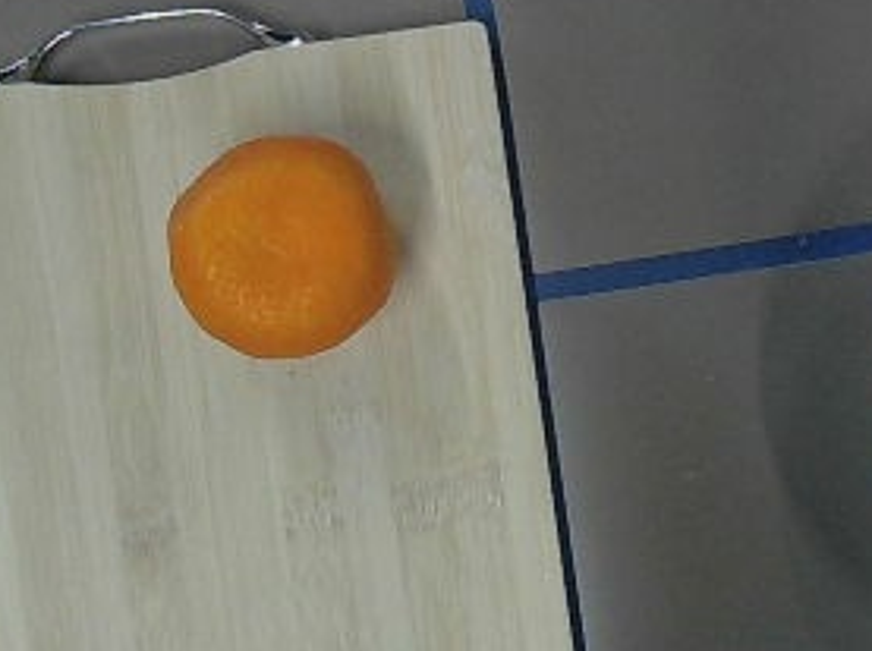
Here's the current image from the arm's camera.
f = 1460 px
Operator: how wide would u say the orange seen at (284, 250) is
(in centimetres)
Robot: About 6.9 centimetres, judging by the image.
